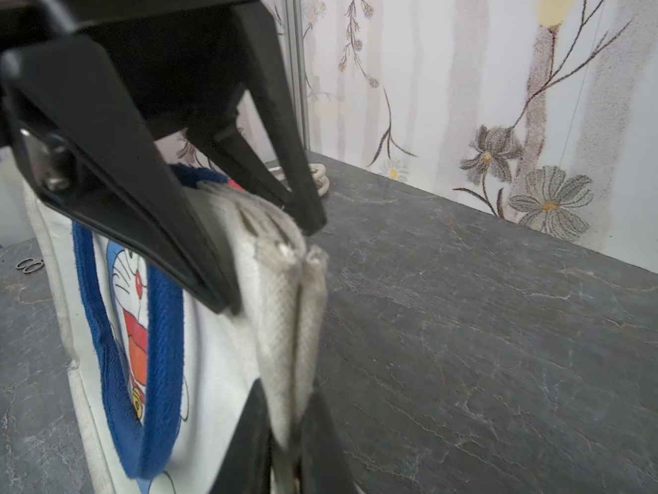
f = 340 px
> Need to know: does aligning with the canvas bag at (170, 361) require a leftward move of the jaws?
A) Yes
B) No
A) Yes
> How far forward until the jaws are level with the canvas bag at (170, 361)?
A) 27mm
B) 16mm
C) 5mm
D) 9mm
A) 27mm
